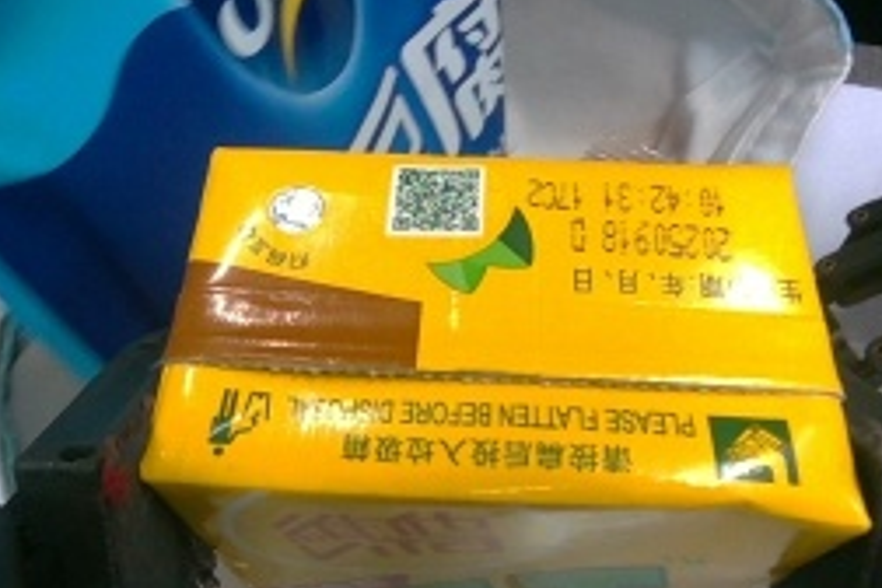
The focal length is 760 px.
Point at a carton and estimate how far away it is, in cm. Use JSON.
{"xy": [498, 449], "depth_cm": 7.1}
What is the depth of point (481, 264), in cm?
8.0
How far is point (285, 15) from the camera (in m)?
0.142
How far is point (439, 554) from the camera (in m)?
0.084
